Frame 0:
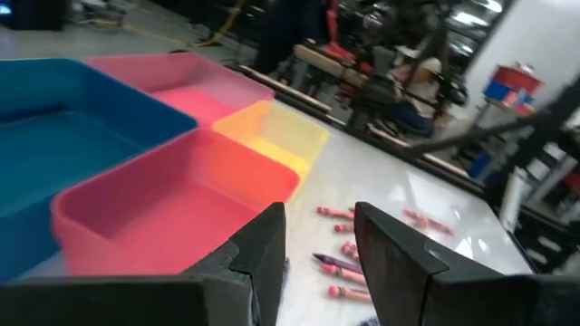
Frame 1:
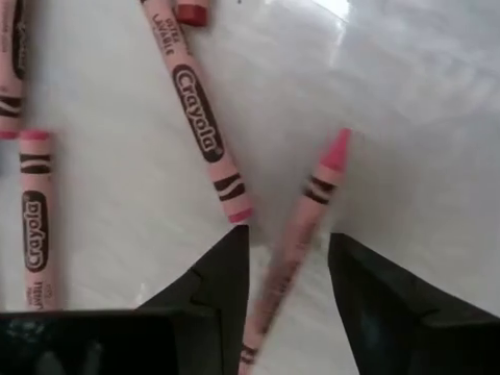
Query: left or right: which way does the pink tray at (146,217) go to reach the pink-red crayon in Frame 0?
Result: Right.
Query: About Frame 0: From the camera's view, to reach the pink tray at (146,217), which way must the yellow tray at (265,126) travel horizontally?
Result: Left.
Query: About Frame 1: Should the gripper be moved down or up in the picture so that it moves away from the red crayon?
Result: Down.
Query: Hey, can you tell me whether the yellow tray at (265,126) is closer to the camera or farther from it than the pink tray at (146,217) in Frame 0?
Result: Farther.
